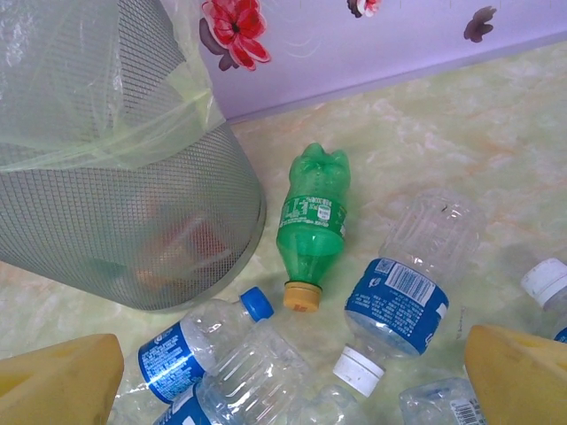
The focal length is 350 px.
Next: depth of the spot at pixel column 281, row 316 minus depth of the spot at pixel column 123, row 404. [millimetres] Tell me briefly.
Roughly 53 mm farther from the camera.
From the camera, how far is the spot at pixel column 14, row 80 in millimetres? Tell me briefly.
145 mm.
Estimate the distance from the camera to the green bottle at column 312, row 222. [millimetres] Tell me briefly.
I'd estimate 293 mm.
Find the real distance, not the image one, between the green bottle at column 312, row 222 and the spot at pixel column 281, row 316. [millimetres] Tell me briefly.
roughly 96 mm
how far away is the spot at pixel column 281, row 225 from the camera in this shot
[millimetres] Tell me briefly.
Roughly 311 mm from the viewpoint.
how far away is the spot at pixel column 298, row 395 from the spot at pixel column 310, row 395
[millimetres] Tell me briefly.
It's about 17 mm.
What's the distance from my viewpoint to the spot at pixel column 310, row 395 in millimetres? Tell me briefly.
262 mm, roughly.
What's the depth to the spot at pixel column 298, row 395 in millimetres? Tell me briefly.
I'd estimate 251 mm.
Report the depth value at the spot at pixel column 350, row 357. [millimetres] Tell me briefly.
It's 239 mm away.
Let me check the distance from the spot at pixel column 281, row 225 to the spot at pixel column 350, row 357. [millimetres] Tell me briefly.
approx 125 mm
